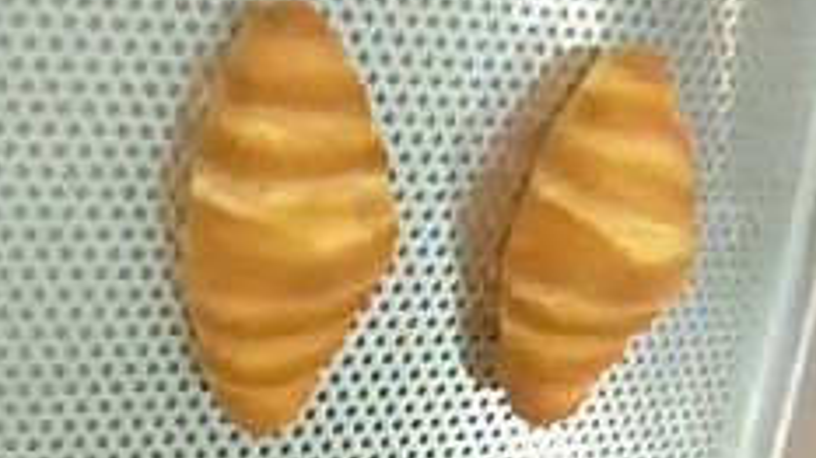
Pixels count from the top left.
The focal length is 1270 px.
Assuming the camera doesn't move, which way should the bread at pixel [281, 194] be pushed sideways so it sits in the horizontal centre of the image?
Right
Is the bread narrow enough to go between the gripper's fingers at their full opening of 3 centimetres?
No
